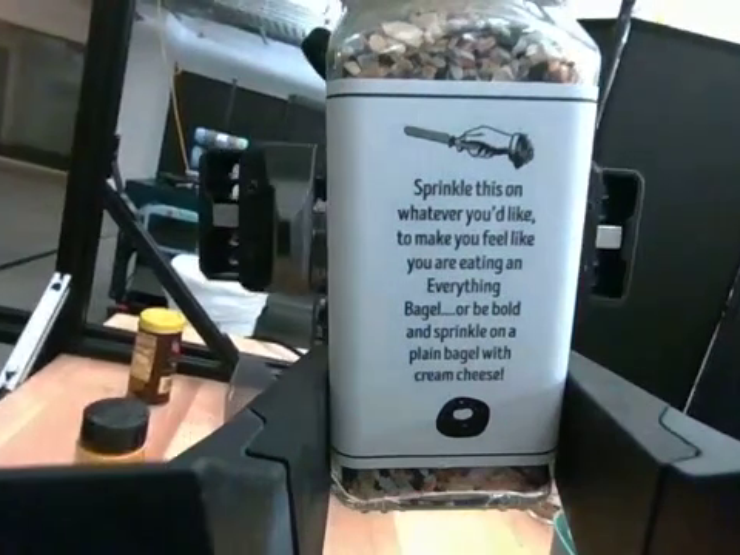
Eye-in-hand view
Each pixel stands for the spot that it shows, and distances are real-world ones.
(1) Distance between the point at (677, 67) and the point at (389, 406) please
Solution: That's roughly 1.62 m.
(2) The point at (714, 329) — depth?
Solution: That's 1.40 m.
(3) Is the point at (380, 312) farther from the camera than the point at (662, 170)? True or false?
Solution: False.
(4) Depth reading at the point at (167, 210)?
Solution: Approximately 2.42 m.
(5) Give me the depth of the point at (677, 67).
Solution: Looks like 1.33 m.
